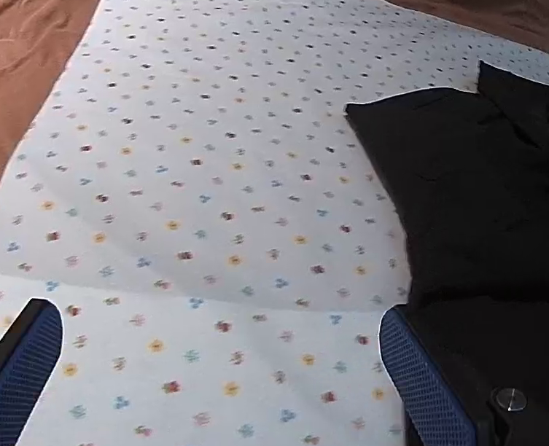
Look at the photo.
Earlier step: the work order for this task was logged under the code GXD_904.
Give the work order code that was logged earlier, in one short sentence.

The work order code is GXD_904.

Can you tell how far the dotted sheet at (205,144) is from the camera (cm)?

33.1 cm

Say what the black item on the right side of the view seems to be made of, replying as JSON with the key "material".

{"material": "fabric"}

How far back from the lens is the point at (218,63) (cm)?

40.3 cm

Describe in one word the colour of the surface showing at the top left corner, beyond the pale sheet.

Brown

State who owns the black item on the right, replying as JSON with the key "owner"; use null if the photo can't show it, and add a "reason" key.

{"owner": null, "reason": "The photo does not show who owns it."}

Could you estimate how far the point at (246,429) is from the camera (cm)?

20.5 cm

